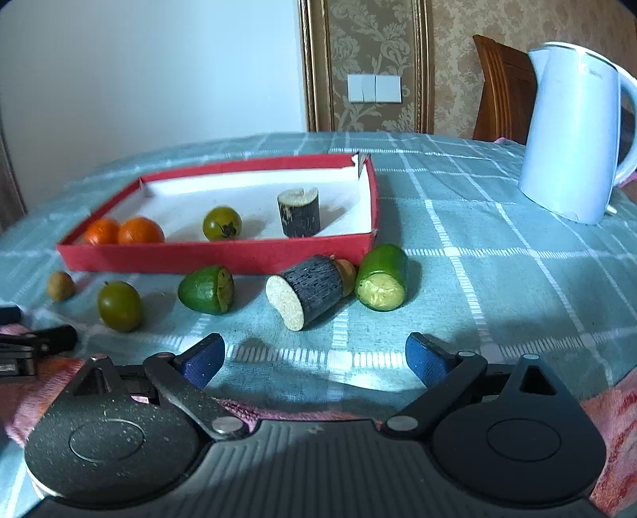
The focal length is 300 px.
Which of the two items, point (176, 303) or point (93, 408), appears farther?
point (176, 303)

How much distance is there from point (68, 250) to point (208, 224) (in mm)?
156

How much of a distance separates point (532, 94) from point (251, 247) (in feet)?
4.085

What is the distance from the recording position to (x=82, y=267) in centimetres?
23.3

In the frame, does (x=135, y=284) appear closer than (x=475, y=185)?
Yes

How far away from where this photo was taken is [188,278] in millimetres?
181

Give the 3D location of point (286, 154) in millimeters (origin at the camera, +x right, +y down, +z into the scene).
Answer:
(-52, -194, 491)

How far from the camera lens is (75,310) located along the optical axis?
7.59 inches

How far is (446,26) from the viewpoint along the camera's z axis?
70.6 centimetres

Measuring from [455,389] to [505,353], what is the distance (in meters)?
0.108

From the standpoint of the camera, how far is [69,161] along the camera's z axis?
2.563 feet

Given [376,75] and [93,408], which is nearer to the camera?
[93,408]

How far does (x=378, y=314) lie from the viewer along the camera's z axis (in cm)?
18.1

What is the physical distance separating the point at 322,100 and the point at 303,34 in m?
0.215

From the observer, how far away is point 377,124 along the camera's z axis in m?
0.848

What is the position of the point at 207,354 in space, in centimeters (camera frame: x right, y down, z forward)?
(-4.2, 3.5, 10.7)

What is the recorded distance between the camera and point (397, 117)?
843 mm

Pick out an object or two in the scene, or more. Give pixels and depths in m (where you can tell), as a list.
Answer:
- white kettle (573,132)
- small green tomato (222,222): 0.238 m
- red box (207,255): 0.206 m
- dark cane stub (299,212): 0.238 m
- green cut fruit (207,290): 0.172 m
- yellowish round fruit (61,285): 0.194 m
